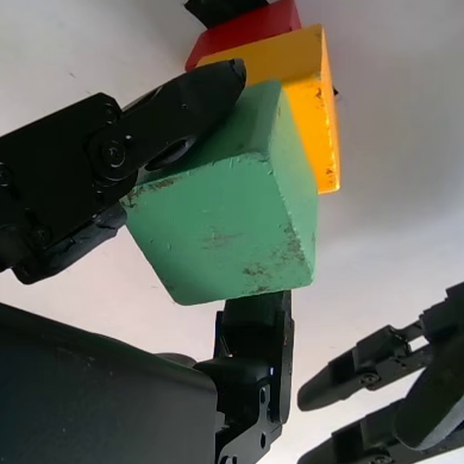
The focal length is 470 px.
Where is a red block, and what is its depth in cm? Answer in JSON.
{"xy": [277, 18], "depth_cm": 20.4}
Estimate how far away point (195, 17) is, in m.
0.236
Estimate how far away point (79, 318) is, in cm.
44.9
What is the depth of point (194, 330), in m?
0.417
